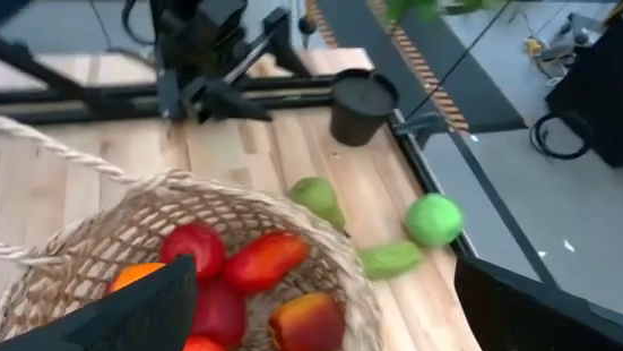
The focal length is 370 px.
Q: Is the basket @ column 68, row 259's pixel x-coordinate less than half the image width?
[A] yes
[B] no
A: A
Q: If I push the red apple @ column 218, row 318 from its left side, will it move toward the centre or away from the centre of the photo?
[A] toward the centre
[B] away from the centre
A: A
